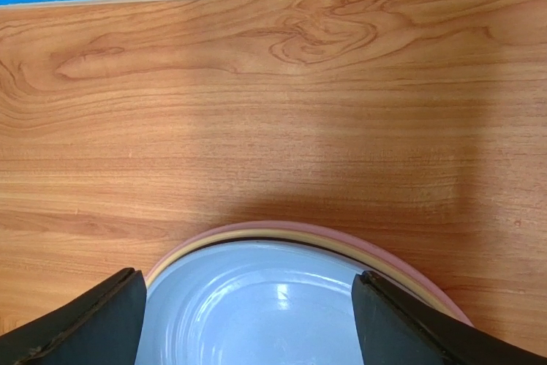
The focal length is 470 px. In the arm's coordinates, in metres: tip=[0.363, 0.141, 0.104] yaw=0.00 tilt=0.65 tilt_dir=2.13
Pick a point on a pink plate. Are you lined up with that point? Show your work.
Pink plate: at (285, 225)
Spot straight below the gripper: (302, 216)
Offset right in the image: about -0.006 m
Offset up in the image: about -0.004 m
Image right, in the arm's axes = (cos(yaw), sin(yaw)) = (cos(0.00), sin(0.00)) = (1.000, 0.000)
Image up, in the arm's axes = (-sin(yaw), cos(yaw)) = (0.000, 1.000)
Move = offset right * image right + offset up * image up = -0.006 * (1.000, 0.000) + (-0.004) * (0.000, 1.000) = (-0.006, -0.004) m
New position = tip + move = (0.363, 0.141) + (-0.006, -0.004) = (0.357, 0.137) m
Distance to move = sqrt((-0.006)^2 + (-0.004)^2) = 0.007 m
Lined up (within 0.02 m)? 0.007 < 0.02, so yes
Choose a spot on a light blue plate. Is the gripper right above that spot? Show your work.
Light blue plate: at (258, 344)
Spot straight below the gripper: (302, 216)
Offset right in the image: about -0.023 m
Offset up in the image: about -0.074 m
Image right, in the arm's axes = (cos(yaw), sin(yaw)) = (cos(0.00), sin(0.00)) = (1.000, 0.000)
Image up, in the arm's axes = (-sin(yaw), cos(yaw)) = (0.000, 1.000)
Move = offset right * image right + offset up * image up = -0.023 * (1.000, 0.000) + (-0.074) * (0.000, 1.000) = (-0.023, -0.074) m
New position = tip + move = (0.363, 0.141) + (-0.023, -0.074) = (0.340, 0.067) m
Distance to move = sqrt((-0.023)^2 + (-0.074)^2) = 0.077 m
Lined up (within 0.02 m)? 0.077 >= 0.02, so no
